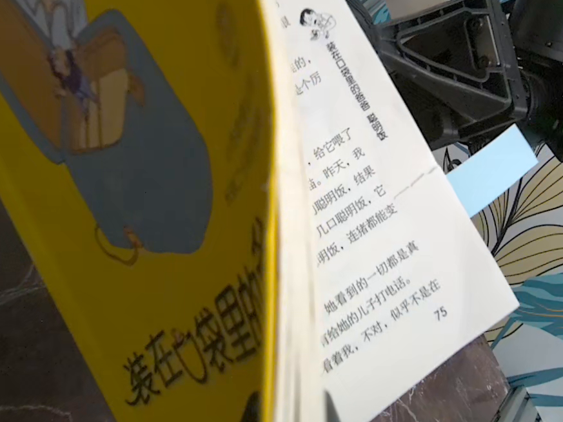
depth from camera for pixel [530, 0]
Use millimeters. roughly 286mm
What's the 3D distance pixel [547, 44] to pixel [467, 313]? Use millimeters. roughly 210mm
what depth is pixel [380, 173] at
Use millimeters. roughly 169mm
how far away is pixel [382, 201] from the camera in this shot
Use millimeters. roughly 171mm
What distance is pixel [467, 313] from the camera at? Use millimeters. roughly 180mm
